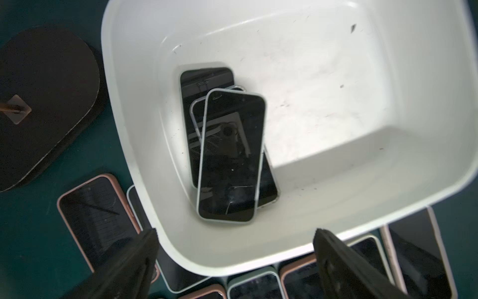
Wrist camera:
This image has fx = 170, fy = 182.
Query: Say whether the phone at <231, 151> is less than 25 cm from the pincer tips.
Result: Yes.
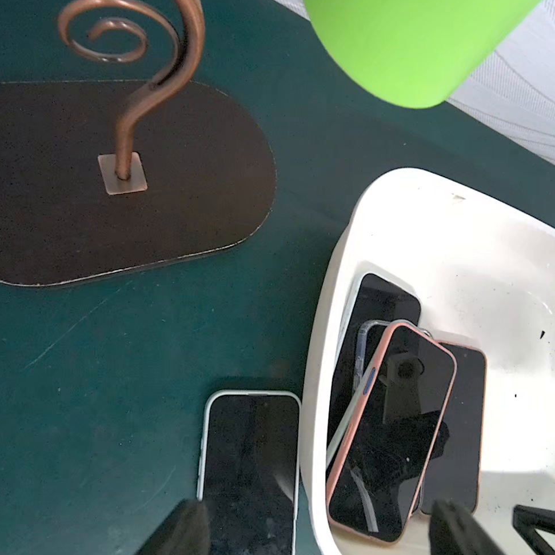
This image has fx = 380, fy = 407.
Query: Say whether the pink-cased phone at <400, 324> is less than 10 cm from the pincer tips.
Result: No.
